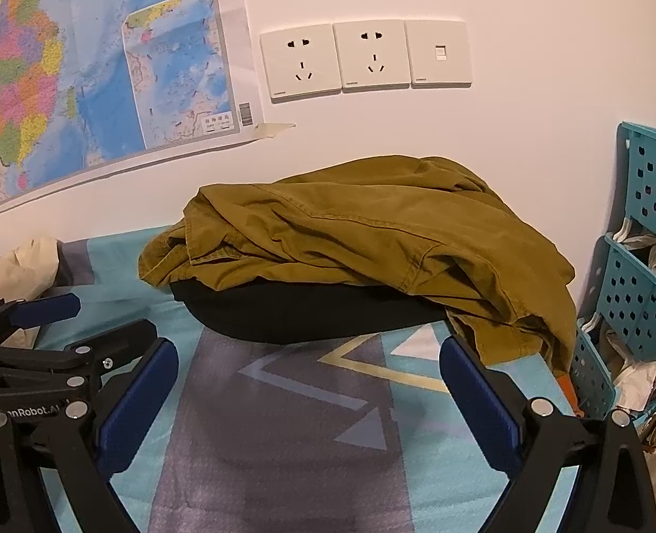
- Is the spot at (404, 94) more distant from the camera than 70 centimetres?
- no
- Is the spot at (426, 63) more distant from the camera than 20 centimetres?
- yes
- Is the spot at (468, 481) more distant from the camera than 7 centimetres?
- yes
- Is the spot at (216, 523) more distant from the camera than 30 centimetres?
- no
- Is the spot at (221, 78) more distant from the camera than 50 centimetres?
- no
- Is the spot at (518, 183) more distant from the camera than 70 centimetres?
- no
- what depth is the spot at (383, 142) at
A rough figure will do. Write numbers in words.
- thirty-three centimetres
